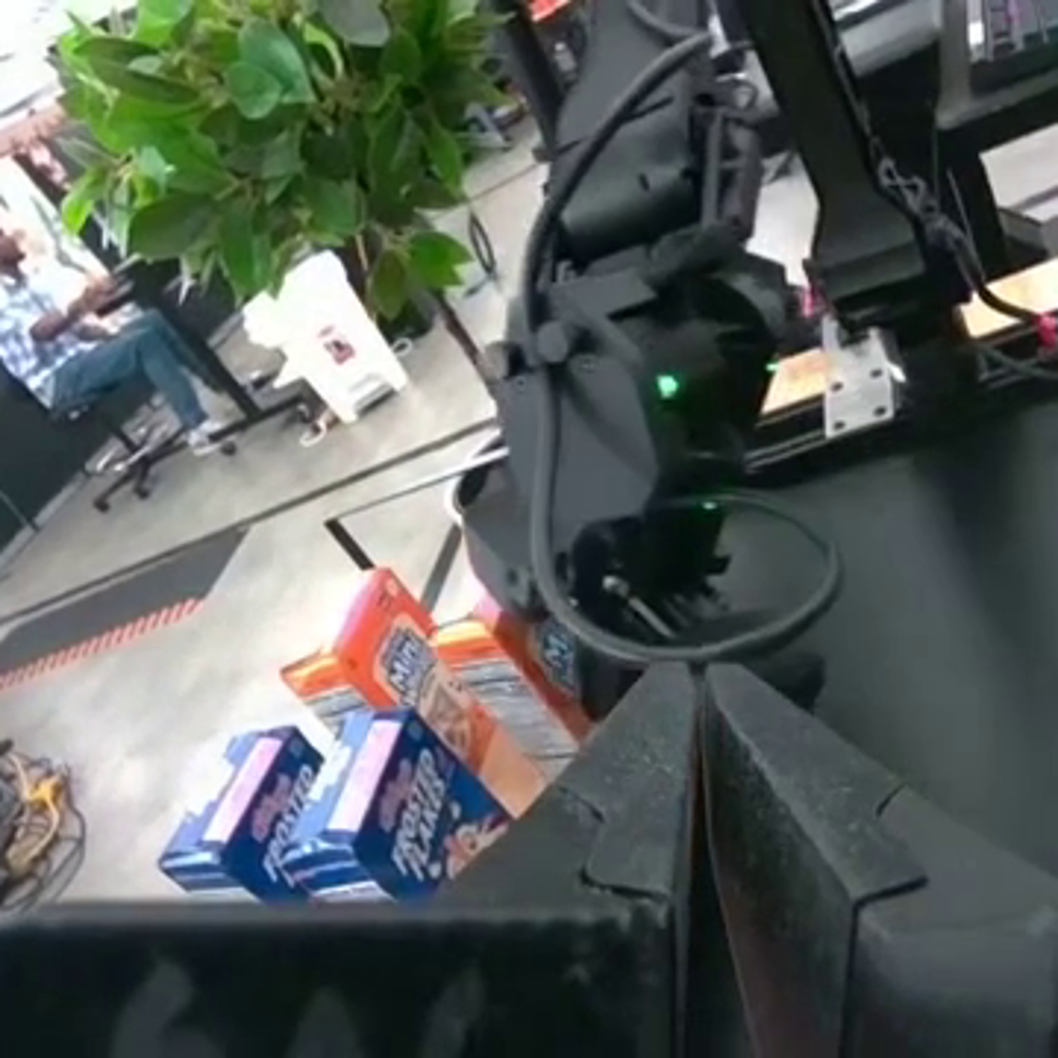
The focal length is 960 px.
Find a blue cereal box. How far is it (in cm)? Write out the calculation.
Pixel: (404, 812)
Endpoints: (305, 887), (452, 751)
Size in the image = √((452 - 305)² + (887 - 751)²) = 200 px
Real size ≈ 8.1 cm
Depth = focal length · real size / size in the image = 960 · 8.1 / 200 = 38.9 cm
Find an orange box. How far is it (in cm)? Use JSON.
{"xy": [377, 671], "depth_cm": 49.6}
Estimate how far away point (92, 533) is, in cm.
481.3
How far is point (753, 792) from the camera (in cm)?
7.9
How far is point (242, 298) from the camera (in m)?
0.483
